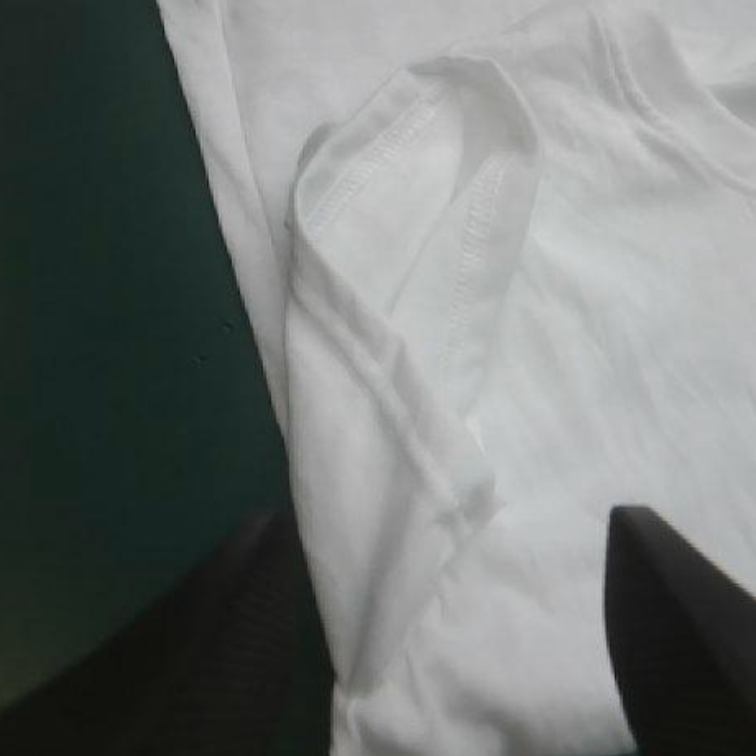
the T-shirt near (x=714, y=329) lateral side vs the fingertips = right
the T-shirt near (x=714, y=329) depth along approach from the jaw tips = 17.3 cm
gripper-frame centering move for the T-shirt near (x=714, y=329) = 9.6 cm to the right / 2.3 cm down
